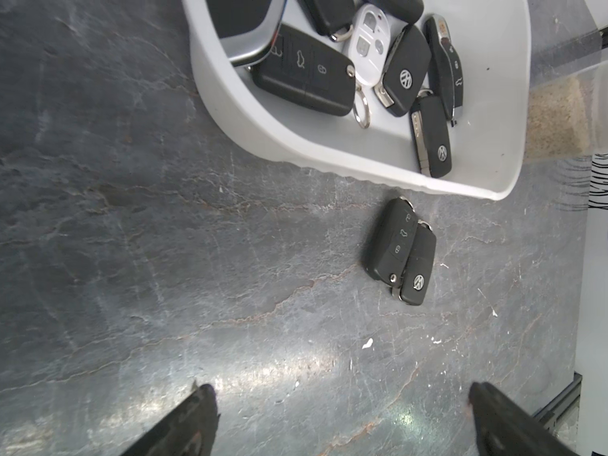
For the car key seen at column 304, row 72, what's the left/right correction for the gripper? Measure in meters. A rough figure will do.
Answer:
0.02 m left
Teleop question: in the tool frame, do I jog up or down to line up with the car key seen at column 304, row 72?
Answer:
up
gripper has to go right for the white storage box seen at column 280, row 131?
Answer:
nope
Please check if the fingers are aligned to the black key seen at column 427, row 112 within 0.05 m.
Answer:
nope
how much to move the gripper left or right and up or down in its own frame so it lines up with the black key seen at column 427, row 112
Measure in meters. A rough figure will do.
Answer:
0.07 m right; 0.08 m up
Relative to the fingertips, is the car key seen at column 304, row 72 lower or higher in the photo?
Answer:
higher
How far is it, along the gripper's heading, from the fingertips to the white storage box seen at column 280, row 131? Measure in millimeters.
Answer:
around 41 mm
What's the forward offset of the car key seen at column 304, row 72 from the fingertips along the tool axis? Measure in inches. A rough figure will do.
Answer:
around 4 in
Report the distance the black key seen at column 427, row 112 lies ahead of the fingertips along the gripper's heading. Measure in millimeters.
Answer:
around 182 mm
